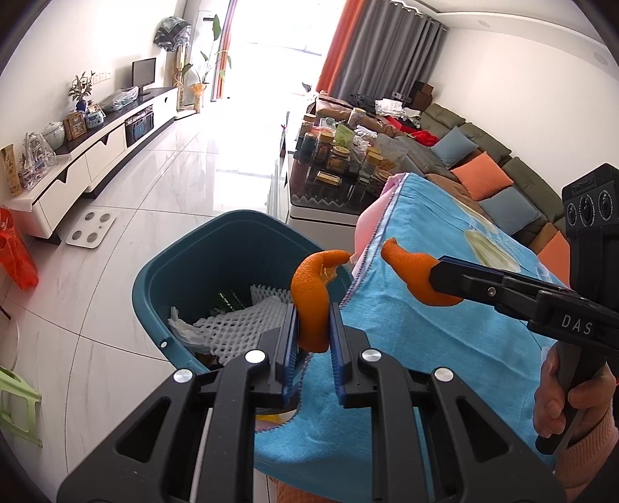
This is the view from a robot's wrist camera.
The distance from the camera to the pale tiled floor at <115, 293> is 73 cm.
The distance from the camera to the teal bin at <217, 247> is 27 cm.
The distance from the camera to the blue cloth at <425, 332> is 16 cm.
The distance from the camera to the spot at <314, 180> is 92 cm.
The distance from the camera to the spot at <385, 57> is 247 cm.
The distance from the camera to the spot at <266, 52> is 253 cm.
